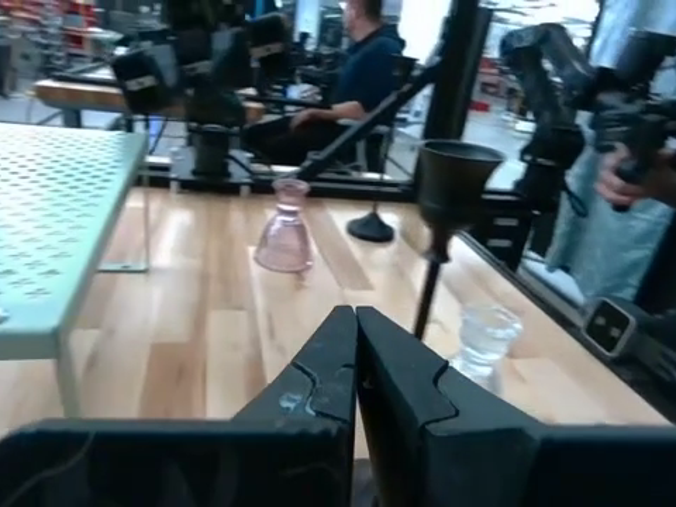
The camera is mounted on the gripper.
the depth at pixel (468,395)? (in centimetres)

6.6 cm.

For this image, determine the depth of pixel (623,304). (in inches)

17.5 in.

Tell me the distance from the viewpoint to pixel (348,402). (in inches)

2.5 in.

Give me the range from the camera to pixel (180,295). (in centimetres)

43.9 cm.

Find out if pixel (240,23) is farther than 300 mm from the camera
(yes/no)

Yes.

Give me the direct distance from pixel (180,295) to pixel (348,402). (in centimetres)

40.7 cm.

